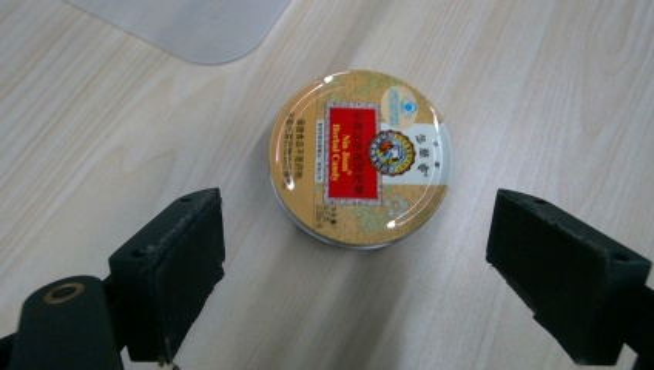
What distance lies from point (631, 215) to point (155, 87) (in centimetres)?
22.6

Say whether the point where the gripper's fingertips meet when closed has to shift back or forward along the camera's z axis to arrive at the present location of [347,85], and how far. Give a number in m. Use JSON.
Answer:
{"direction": "forward", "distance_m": 0.020}

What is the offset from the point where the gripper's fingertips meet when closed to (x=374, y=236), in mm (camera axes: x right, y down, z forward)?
(7, 11, 6)

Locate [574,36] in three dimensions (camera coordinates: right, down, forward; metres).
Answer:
(0.129, -0.078, 0.173)

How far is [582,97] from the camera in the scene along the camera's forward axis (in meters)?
0.164

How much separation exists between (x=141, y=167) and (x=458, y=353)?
15.4 centimetres

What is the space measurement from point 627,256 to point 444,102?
11.2 cm

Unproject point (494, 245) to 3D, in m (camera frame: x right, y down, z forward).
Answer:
(0.045, 0.016, 0.090)

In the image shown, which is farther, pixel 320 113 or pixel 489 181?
pixel 489 181

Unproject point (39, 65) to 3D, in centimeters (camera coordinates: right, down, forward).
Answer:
(-13.6, -5.7, 15.7)

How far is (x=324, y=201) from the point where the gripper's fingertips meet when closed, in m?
0.013

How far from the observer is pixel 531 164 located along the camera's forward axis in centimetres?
15.4

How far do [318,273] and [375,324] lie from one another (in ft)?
0.100

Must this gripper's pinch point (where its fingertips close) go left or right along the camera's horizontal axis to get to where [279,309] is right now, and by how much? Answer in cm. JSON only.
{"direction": "left", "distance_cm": 2.9}

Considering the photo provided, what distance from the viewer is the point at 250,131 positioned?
0.500 feet

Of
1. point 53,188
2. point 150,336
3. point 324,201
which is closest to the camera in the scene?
point 150,336

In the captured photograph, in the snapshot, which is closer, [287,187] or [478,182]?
[287,187]

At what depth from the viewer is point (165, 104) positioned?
15.4 centimetres

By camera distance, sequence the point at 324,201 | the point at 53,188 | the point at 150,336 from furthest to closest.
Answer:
the point at 53,188, the point at 324,201, the point at 150,336

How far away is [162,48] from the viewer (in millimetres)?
161

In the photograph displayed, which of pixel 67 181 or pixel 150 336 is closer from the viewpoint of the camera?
pixel 150 336

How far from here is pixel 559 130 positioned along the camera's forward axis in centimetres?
15.9

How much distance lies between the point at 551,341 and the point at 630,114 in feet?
0.382

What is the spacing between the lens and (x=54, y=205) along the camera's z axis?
0.141 meters

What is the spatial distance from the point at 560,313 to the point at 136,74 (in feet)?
0.601

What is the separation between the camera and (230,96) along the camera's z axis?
0.157 m

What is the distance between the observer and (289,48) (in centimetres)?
16.4
